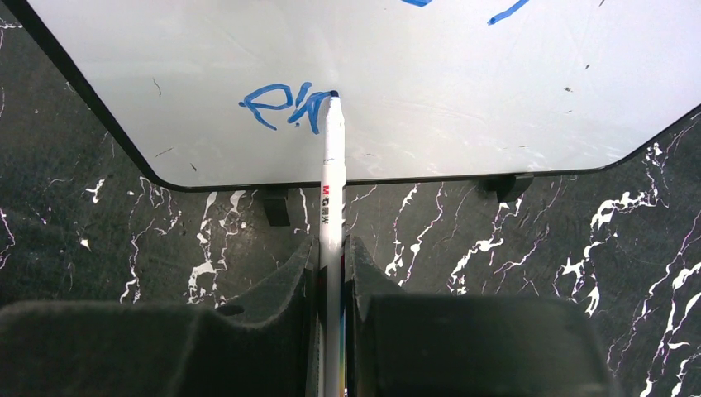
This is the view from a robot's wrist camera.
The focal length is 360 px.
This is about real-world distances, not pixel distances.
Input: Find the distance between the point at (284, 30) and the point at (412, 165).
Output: Around 4.5 inches.
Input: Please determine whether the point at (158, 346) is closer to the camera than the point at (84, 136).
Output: Yes.
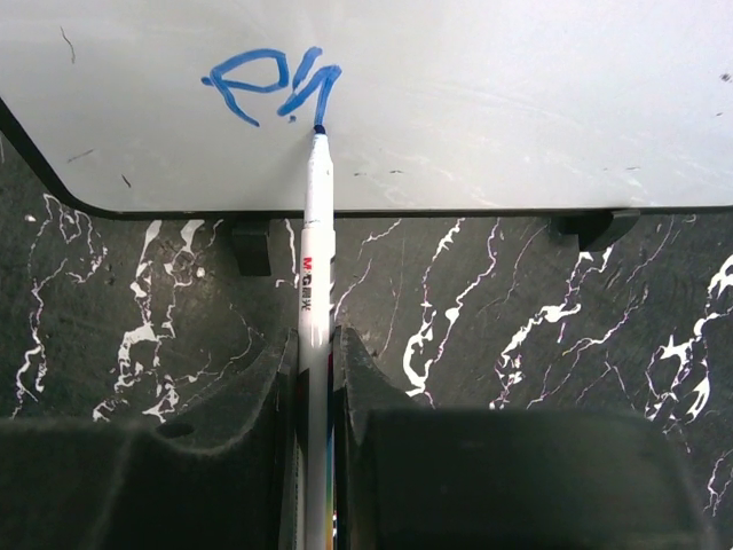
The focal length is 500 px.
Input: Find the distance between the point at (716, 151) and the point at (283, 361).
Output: Around 6.9 inches.
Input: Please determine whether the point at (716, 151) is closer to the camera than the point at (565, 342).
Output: Yes.
